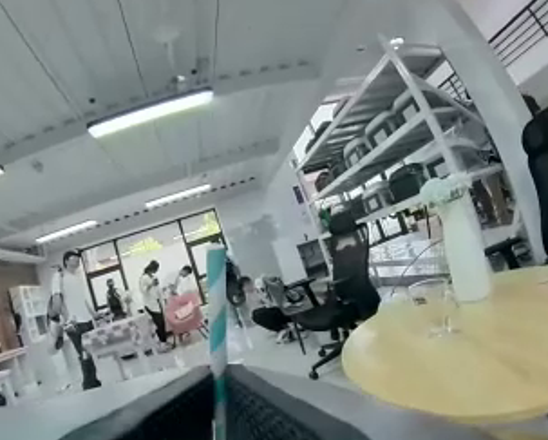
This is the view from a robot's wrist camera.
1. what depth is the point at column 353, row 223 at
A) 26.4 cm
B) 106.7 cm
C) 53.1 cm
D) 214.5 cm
D) 214.5 cm
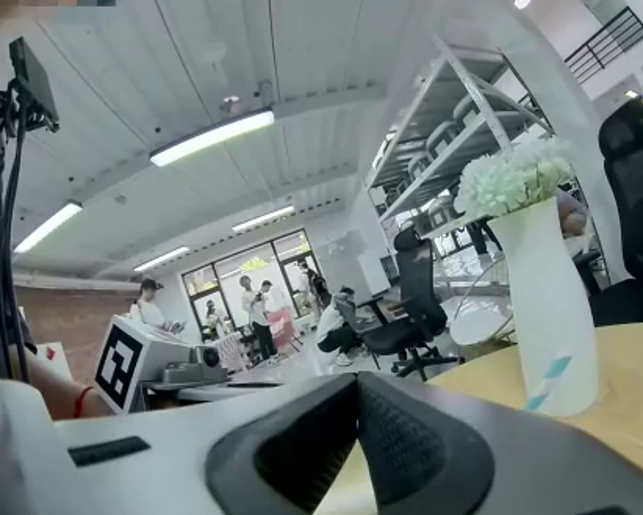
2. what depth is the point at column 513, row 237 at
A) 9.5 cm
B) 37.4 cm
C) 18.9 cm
C) 18.9 cm
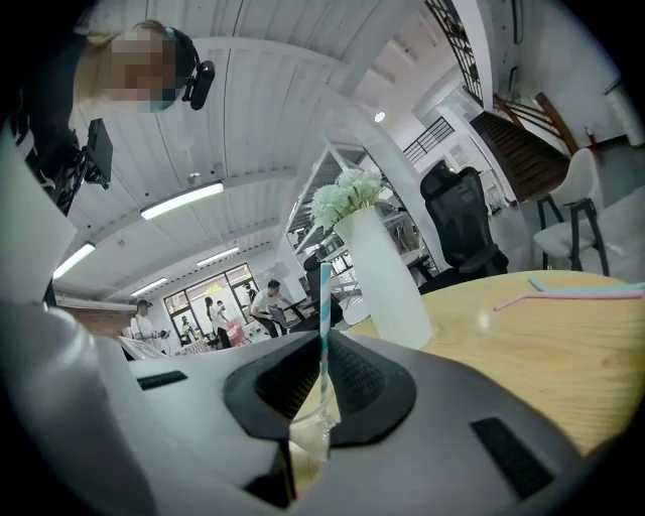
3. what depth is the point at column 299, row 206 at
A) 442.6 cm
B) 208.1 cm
B) 208.1 cm
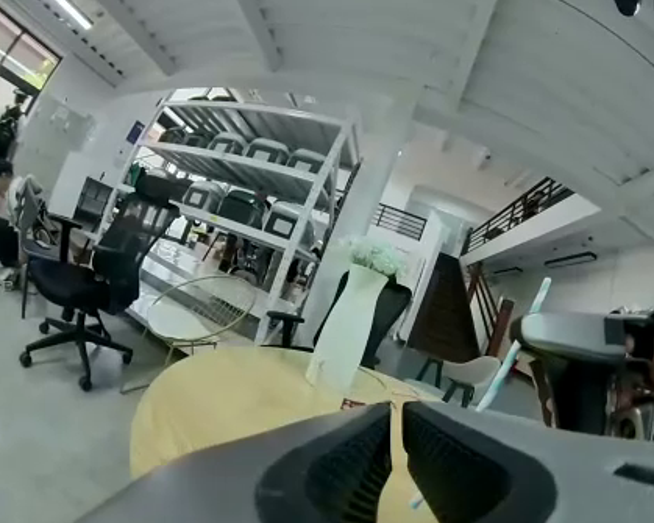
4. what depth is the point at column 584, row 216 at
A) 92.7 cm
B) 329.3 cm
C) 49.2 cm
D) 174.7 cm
D) 174.7 cm
